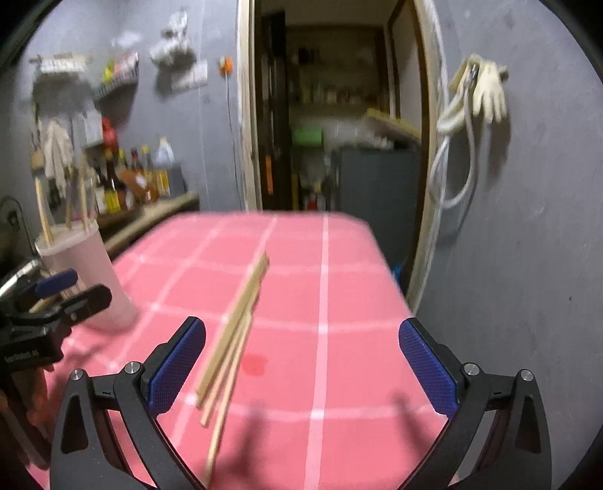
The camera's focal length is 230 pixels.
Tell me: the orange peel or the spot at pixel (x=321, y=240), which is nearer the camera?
Not in view.
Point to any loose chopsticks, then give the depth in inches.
(x=236, y=332), 8.9 inches
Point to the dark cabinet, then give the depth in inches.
(x=377, y=189), 44.6 inches
